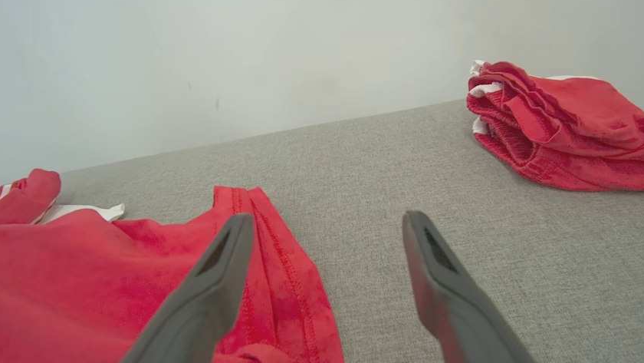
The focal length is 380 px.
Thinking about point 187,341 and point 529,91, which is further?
point 529,91

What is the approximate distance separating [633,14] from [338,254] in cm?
62.2

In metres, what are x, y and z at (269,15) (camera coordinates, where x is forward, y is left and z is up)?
(0.552, 0.073, 0.235)

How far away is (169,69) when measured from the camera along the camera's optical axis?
587 millimetres

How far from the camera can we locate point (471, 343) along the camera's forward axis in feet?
0.218

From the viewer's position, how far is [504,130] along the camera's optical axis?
284 millimetres

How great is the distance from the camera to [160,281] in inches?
8.32

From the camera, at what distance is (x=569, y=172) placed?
240 mm

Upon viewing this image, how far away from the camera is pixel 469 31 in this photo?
55.4 cm

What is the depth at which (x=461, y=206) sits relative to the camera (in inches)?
9.83

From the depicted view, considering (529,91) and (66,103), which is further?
(66,103)

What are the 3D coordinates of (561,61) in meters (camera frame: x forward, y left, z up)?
(0.569, -0.373, 0.188)

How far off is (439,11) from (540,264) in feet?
1.489

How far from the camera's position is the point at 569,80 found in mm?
324

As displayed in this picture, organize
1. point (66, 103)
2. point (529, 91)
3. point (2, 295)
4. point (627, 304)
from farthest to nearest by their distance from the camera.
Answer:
point (66, 103)
point (529, 91)
point (2, 295)
point (627, 304)

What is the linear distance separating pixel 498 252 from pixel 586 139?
0.317 ft

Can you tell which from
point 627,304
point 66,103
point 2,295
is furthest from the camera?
point 66,103

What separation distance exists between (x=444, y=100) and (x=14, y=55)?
2.167 ft

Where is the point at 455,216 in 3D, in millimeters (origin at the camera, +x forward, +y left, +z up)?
(243, -89, -23)

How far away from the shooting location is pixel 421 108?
0.435m

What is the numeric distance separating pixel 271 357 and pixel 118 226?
16.2 cm

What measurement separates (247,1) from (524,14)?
399 millimetres

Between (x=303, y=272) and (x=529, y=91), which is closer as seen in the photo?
(x=303, y=272)
